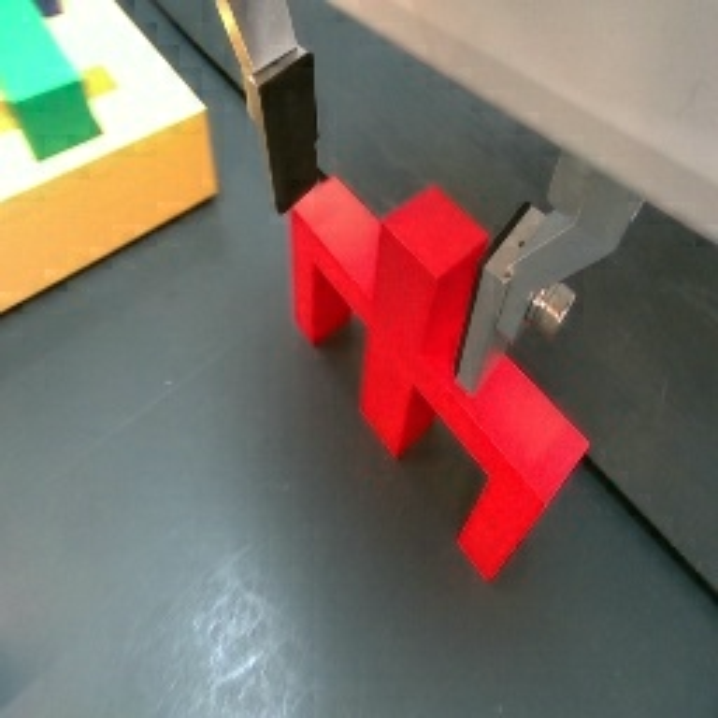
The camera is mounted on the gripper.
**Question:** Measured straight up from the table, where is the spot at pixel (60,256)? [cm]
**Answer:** Roughly 1.6 cm

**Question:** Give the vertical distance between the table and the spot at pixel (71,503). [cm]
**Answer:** Roughly 0.0 cm

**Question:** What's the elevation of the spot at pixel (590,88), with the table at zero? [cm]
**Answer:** Roughly 17.9 cm

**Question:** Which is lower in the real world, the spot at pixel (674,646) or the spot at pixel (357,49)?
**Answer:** The spot at pixel (674,646)

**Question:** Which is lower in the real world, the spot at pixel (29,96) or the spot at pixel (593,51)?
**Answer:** The spot at pixel (29,96)

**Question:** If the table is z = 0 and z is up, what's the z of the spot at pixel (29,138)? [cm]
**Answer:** Roughly 6.5 cm

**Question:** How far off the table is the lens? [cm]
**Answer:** Roughly 20.7 cm

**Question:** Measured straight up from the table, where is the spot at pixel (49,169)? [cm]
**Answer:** Roughly 5.4 cm

